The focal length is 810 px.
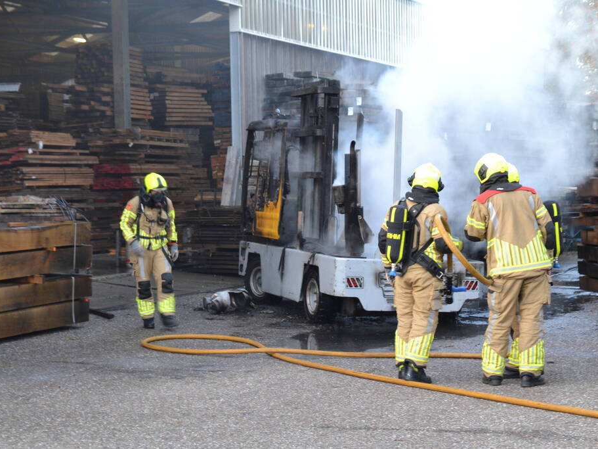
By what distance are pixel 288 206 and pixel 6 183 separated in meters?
8.09

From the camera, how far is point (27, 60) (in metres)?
28.5

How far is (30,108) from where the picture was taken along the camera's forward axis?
775 inches

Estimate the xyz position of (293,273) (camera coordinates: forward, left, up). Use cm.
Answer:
(987, 7, -60)

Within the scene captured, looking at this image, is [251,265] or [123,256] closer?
[251,265]

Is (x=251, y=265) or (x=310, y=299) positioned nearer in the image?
(x=310, y=299)

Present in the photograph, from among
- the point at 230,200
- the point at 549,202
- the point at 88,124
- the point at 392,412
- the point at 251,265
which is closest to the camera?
the point at 392,412

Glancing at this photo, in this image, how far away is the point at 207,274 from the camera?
1450 cm

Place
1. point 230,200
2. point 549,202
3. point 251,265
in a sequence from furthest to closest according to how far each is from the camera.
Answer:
point 230,200 > point 251,265 > point 549,202

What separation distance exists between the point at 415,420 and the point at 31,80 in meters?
26.8

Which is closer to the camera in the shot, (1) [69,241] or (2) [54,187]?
(1) [69,241]

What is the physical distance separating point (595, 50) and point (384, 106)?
17.8ft

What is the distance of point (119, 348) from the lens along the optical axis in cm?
808

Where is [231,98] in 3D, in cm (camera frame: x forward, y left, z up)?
(1727, 145, 269)

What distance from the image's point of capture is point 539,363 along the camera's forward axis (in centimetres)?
608

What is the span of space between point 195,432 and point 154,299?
17.6ft

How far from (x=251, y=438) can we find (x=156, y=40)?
2191 cm

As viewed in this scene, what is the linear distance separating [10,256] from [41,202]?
5.49 ft

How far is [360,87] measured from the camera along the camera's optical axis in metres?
11.7

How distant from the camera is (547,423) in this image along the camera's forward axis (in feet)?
16.6

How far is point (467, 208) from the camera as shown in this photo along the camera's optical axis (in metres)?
10.7

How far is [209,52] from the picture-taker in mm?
25563

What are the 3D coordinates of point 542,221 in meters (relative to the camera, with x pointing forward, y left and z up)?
(6.22, -1.89, 0.03)
